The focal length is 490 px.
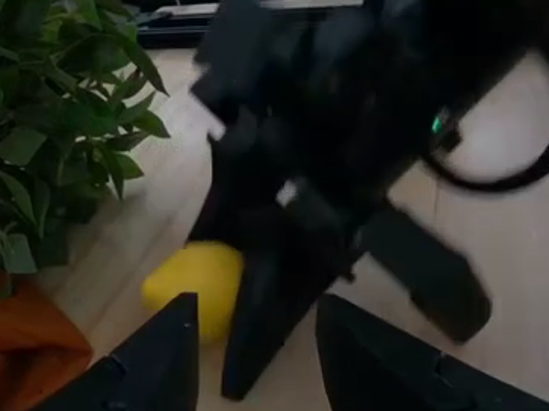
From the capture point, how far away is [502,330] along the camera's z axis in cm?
23.3

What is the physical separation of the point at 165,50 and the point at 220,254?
451mm

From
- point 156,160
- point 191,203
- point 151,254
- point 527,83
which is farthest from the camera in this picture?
point 527,83

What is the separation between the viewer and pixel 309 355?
0.226 meters

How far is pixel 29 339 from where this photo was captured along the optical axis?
0.695ft

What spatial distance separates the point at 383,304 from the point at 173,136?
242 millimetres

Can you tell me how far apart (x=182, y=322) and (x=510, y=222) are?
0.255 meters

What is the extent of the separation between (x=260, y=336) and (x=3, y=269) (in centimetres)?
15.4

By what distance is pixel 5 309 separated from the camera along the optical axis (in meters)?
0.221

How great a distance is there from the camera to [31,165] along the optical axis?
0.783 ft

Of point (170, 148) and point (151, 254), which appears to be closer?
point (151, 254)

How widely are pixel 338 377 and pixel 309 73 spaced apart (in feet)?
0.377

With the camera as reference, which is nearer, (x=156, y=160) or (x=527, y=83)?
(x=156, y=160)

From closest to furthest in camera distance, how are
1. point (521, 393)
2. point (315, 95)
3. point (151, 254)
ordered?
point (521, 393) → point (315, 95) → point (151, 254)

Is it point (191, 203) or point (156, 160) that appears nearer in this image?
point (191, 203)

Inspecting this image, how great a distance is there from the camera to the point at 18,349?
0.211 meters

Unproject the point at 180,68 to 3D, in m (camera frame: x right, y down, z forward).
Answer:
(-0.106, -0.152, 0.545)

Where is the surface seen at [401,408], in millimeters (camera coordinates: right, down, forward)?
(17, 28, 69)

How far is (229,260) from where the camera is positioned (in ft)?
0.698

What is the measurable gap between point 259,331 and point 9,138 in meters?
0.149

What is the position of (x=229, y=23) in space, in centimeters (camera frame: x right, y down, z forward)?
(-1.6, -6.3, 17.4)

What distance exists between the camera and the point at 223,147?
23.0 centimetres

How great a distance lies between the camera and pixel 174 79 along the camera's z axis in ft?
1.712
